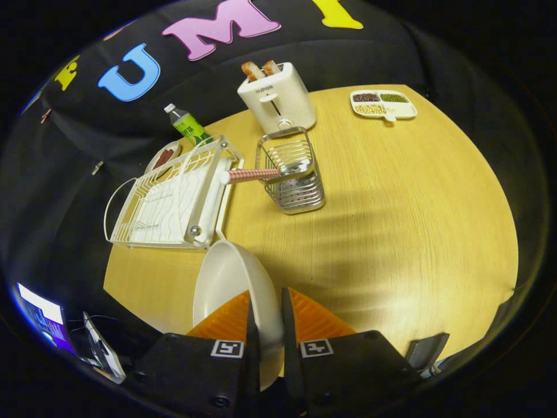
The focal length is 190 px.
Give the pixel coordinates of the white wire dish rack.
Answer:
(174, 200)

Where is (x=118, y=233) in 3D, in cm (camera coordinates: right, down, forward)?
(-51.3, 8.2, 44.5)

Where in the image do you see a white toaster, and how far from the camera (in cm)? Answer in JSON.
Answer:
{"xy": [278, 98], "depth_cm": 31.1}

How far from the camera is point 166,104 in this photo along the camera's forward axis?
56.1cm

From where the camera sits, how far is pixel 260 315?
9.2cm

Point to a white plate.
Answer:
(230, 278)

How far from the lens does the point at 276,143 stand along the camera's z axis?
42.5cm

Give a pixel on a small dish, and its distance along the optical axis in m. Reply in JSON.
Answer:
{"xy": [164, 157], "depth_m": 0.616}

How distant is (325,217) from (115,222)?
1.106 meters

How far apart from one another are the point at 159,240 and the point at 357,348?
0.483 meters

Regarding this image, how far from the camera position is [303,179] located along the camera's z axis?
23.9 centimetres

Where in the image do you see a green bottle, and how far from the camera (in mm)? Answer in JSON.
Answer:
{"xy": [188, 125], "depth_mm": 431}

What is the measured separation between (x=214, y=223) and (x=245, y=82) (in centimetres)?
37.1

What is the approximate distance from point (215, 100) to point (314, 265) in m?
0.722

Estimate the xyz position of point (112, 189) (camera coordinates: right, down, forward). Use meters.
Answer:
(-0.948, -0.144, 0.774)

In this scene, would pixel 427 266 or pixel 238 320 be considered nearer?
pixel 238 320

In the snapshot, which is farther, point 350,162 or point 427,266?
point 350,162

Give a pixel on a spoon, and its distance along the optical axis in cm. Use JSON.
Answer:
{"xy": [259, 175], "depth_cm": 21.7}

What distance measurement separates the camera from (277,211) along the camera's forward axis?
0.318m

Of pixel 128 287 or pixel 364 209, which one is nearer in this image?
pixel 364 209

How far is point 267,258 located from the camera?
0.279 m

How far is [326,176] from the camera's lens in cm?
31.9

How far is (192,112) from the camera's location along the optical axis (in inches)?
24.68
